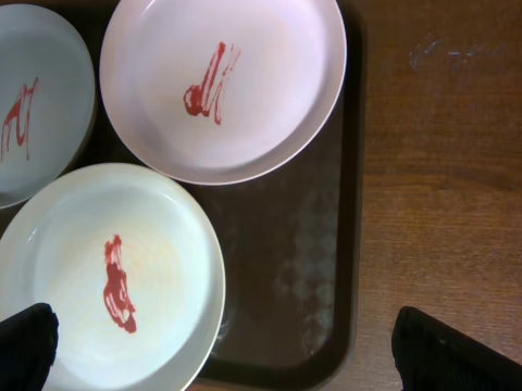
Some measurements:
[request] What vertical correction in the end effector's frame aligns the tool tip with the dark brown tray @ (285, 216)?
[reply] Go 5.3 cm down.
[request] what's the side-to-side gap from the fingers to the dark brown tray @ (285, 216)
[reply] Should be 4.5 cm right.
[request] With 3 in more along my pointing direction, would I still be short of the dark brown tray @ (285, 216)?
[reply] Yes.
